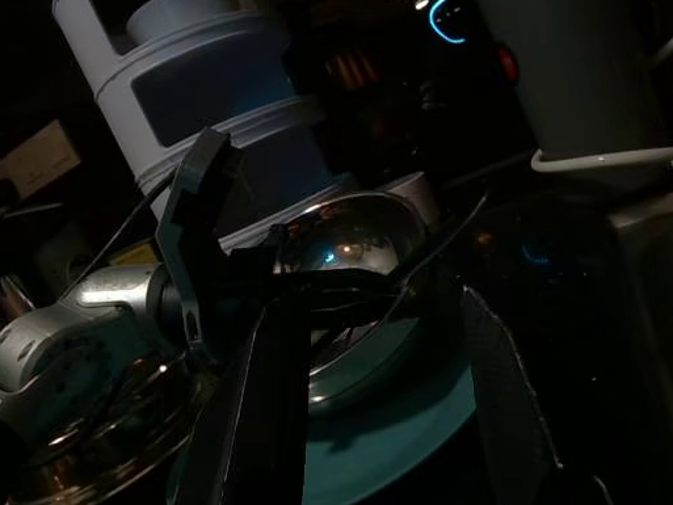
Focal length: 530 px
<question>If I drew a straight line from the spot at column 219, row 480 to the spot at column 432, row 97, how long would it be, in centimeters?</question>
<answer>About 66.8 cm</answer>
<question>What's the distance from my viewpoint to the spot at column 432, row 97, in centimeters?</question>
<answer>About 67.7 cm</answer>
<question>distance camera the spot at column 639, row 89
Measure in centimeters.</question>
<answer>About 47.7 cm</answer>
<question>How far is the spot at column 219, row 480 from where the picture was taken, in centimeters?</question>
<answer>About 6.6 cm</answer>
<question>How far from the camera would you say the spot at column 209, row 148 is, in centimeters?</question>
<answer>About 28.4 cm</answer>
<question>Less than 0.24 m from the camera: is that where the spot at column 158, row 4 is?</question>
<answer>No</answer>
